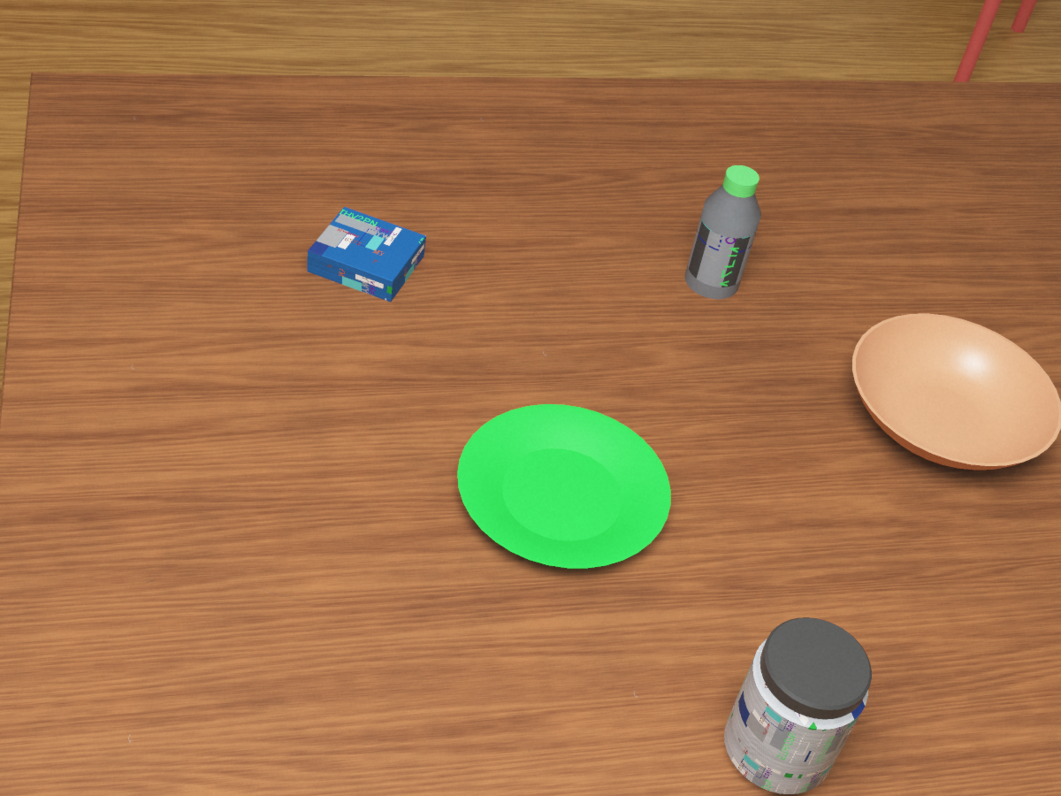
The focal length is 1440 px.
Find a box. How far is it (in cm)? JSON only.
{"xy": [366, 254], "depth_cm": 129.3}
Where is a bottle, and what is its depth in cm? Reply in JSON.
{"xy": [725, 235], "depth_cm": 130.0}
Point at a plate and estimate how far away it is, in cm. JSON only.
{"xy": [564, 486], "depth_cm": 116.1}
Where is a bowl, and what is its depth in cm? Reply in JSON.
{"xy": [956, 392], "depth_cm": 130.1}
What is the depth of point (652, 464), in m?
1.173
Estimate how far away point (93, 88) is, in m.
1.455
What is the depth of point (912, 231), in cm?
146.9
